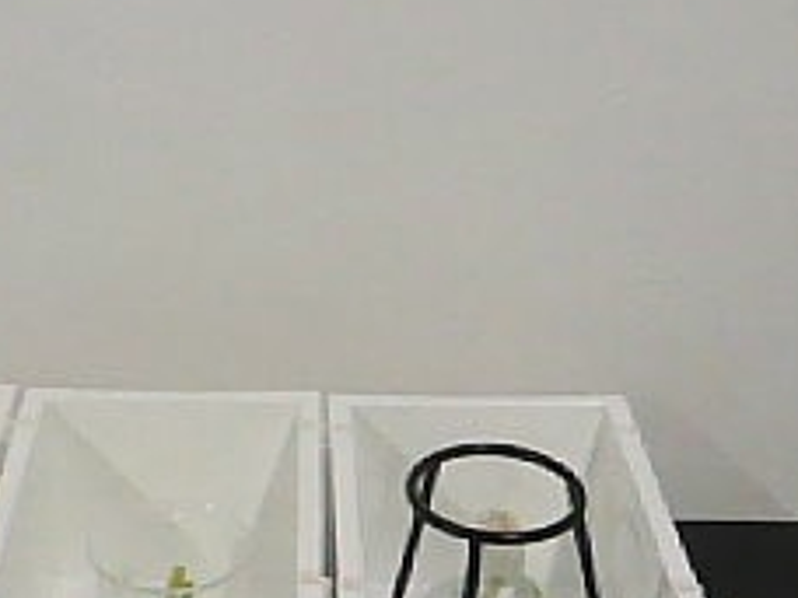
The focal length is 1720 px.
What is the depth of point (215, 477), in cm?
90.1
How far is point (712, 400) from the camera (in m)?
0.95
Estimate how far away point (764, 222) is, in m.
0.91
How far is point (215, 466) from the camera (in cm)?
89.9
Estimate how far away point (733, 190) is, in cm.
90.3
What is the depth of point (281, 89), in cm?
89.2
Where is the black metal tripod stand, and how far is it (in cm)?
(523, 449), 88.3 cm
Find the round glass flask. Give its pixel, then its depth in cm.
(523, 596), 81.4 cm
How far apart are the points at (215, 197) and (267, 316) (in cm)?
7.4
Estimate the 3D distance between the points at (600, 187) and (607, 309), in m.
0.07
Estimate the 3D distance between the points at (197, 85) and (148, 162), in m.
0.05
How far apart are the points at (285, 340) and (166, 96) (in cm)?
15.2
